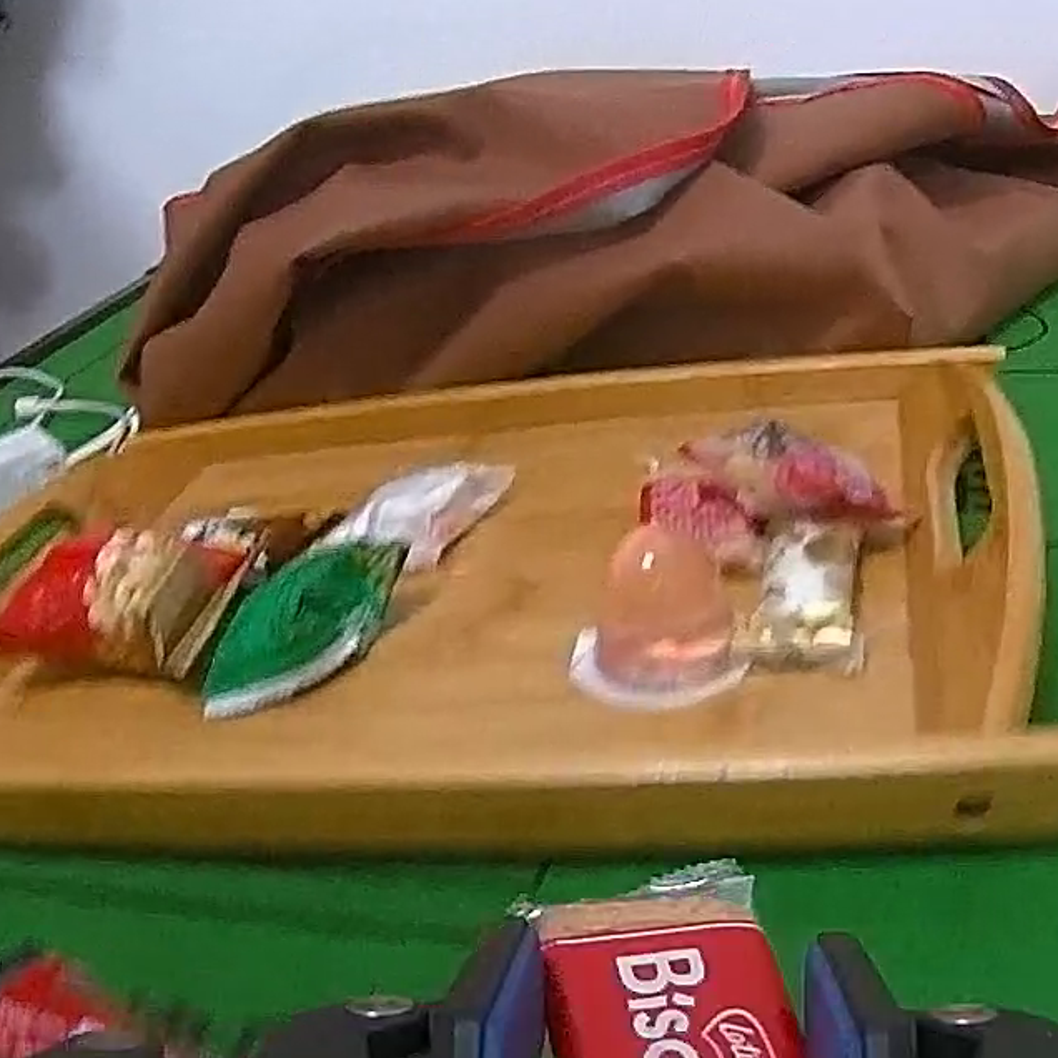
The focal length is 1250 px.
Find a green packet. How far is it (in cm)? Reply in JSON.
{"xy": [316, 611], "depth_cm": 34.3}
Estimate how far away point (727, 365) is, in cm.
47.0
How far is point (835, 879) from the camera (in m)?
0.266
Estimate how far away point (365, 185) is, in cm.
49.3
